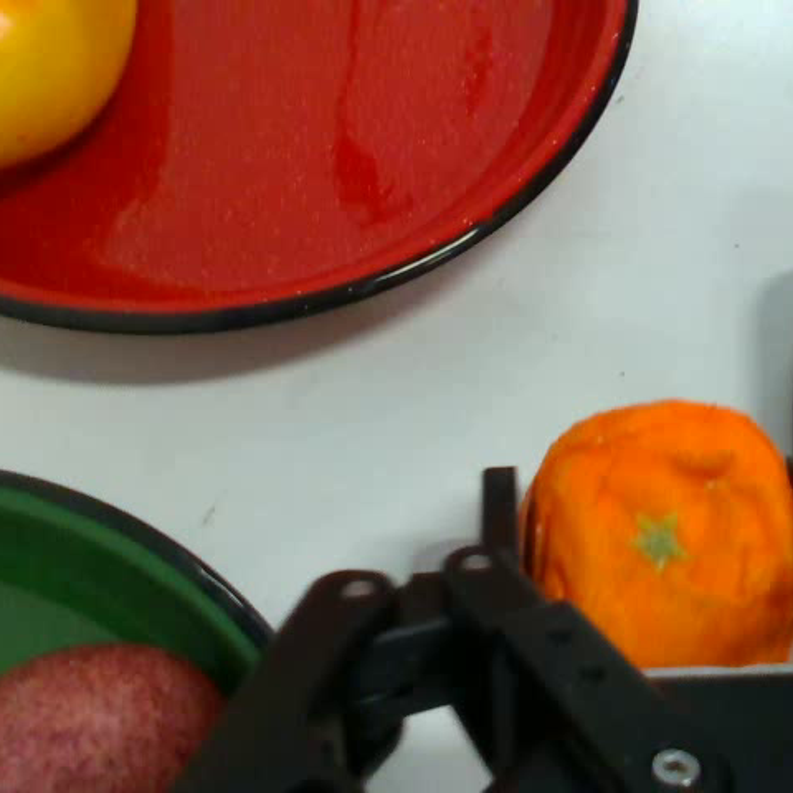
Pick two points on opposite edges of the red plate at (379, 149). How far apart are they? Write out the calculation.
Actual span ≈ 14.9 cm
Edges: (22, 166), (562, 166)
Span in the image = 562 - 22 = 540 px
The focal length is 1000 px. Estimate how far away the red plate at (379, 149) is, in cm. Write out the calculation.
Depth = focal length × actual span / span in the image = 1000 × 14.9 / 540 = 27.6 cm
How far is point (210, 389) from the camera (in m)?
0.254
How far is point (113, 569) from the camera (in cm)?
21.0
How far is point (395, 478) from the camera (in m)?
0.247
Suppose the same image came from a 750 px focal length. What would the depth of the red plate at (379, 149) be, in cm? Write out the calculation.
Depth = focal length × actual span / span in the image = 750 × 14.9 / 540 = 20.7 cm
